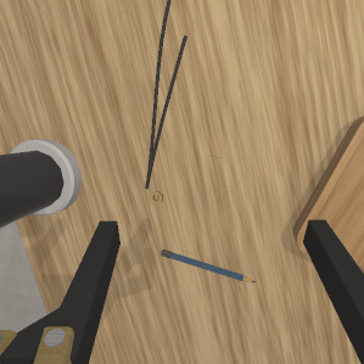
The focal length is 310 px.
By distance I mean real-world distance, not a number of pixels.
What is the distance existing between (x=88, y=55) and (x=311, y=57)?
9.19 inches

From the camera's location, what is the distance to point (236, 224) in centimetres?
34.9

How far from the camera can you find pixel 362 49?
29.8cm

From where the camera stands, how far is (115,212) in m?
0.375

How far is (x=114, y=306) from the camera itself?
39.7cm

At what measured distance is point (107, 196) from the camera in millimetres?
373

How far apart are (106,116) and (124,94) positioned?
0.033 meters

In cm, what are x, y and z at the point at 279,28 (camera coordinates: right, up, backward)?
(9.5, 15.0, -30.9)

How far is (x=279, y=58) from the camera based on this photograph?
12.35 inches

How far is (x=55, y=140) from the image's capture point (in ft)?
1.228

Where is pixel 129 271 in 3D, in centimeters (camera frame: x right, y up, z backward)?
(-6.5, -11.2, -38.5)

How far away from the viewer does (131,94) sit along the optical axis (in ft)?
1.141
